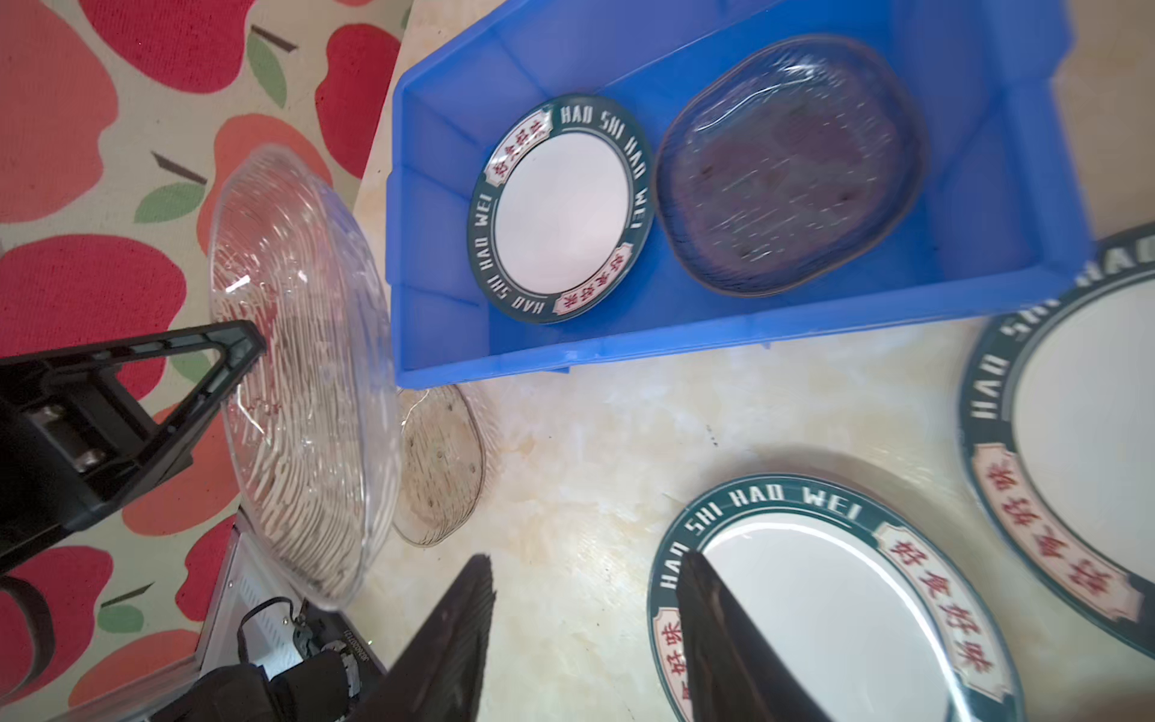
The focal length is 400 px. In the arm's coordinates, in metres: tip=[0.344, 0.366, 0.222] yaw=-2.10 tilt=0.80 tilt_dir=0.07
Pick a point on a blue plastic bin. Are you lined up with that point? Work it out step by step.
Blue plastic bin: at (988, 246)
Where the gripper would land if it went straight down: (733, 473)
Gap right in the picture ≈ 0.120 m
Gap up in the picture ≈ 0.099 m
Picture right, in the arm's axes = (cos(yaw), sin(yaw)) = (cos(-2.10), sin(-2.10)) = (-0.505, -0.863)
Picture up, in the arm's axes = (-sin(yaw), cos(yaw)) = (0.863, -0.505)
Move = gap right * picture right + gap up * picture up = 0.120 * (-0.505, -0.863) + 0.099 * (0.863, -0.505) = (0.025, -0.154) m
Target = tip + move = (0.344, 0.366) + (0.025, -0.154) = (0.369, 0.212) m
Length of the move = sqrt(0.025^2 + (-0.154)^2) = 0.156 m
Lined up (within 0.02 m)? 0.156 >= 0.02, so no
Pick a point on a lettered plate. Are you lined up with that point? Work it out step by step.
Lettered plate: at (860, 603)
Where the gripper would land if it went straight down: (733, 473)
Gap right in the picture ≈ 0.065 m
Gap up in the picture ≈ -0.064 m
Picture right, in the arm's axes = (cos(yaw), sin(yaw)) = (cos(-2.10), sin(-2.10)) = (-0.505, -0.863)
Picture up, in the arm's axes = (-sin(yaw), cos(yaw)) = (0.863, -0.505)
Move = gap right * picture right + gap up * picture up = 0.065 * (-0.505, -0.863) + (-0.064) * (0.863, -0.505) = (-0.088, -0.024) m
Target = tip + move = (0.344, 0.366) + (-0.088, -0.024) = (0.256, 0.342) m
Length of the move = sqrt((-0.088)^2 + (-0.024)^2) = 0.091 m
Lined up (within 0.02 m)? 0.091 >= 0.02, so no
